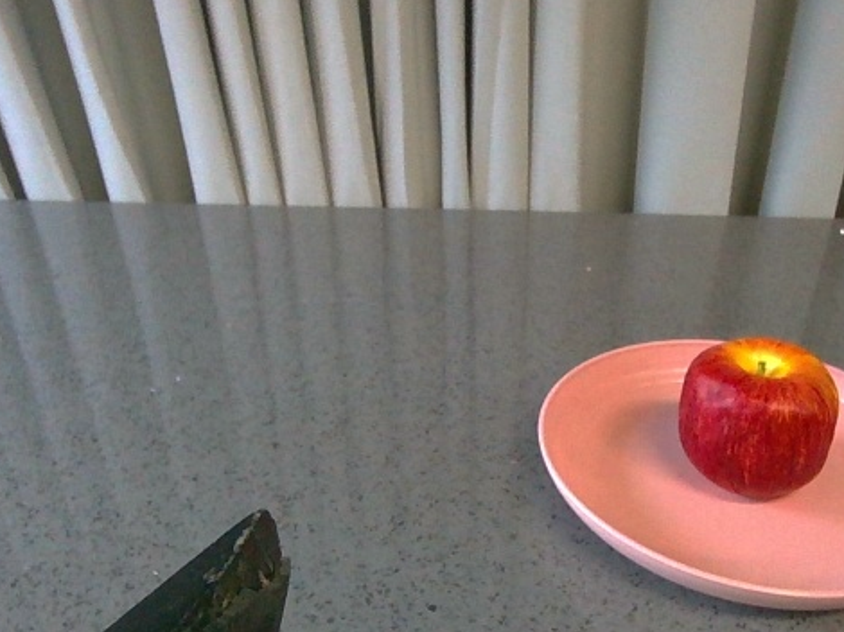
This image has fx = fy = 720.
The apple has a width of 6.6 centimetres.
A string stretched from the apple at (758, 395) to the shallow pink plate at (801, 552) would measure 7.2 centimetres.
